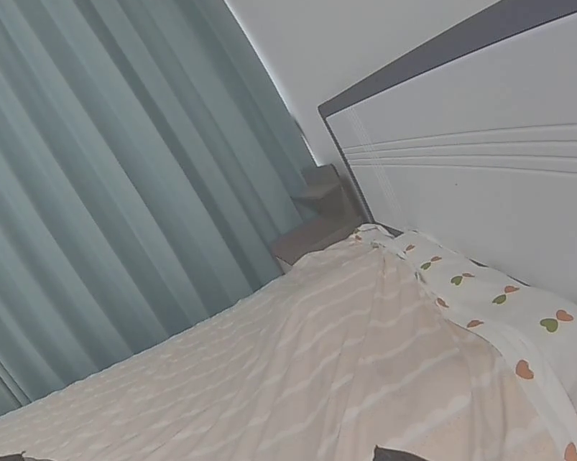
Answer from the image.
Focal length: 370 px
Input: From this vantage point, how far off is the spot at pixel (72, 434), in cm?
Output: around 85.1 cm
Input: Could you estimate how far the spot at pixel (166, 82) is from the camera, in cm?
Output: around 143.6 cm
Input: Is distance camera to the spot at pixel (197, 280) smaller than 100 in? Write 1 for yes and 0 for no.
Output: 1
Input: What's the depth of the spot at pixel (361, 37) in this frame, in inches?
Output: around 29.7 in
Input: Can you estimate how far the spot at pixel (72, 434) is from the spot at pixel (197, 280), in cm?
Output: around 82.5 cm
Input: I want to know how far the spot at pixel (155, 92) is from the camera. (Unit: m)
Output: around 1.425 m
